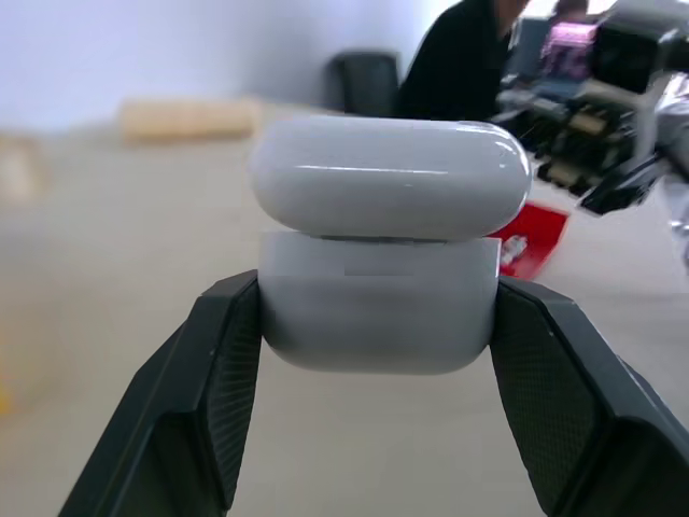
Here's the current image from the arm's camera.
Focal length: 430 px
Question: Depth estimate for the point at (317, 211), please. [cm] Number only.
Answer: 7.8

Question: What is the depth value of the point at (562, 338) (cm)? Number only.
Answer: 6.8

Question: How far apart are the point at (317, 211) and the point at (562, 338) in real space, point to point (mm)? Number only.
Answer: 46

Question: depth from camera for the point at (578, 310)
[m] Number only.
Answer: 0.074

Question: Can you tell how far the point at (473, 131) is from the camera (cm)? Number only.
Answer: 7.8

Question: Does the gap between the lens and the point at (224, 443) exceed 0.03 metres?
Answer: yes

